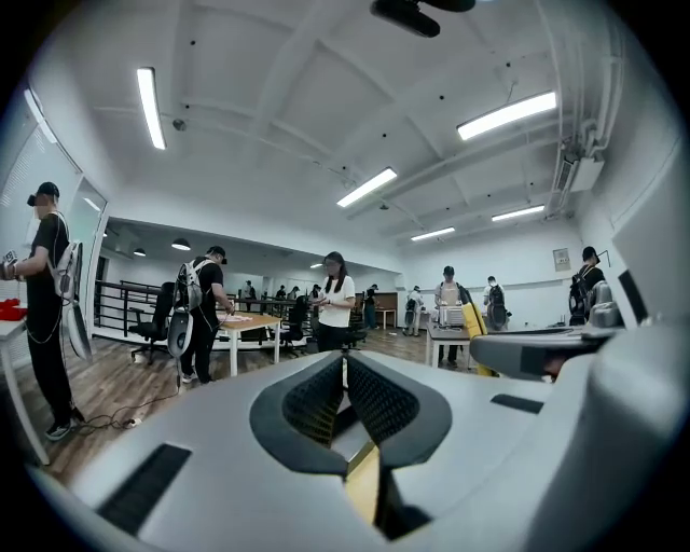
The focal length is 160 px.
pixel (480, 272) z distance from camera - 14 ft
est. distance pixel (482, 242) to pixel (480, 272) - 3 ft
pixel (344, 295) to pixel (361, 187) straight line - 6 ft
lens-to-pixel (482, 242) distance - 14 ft
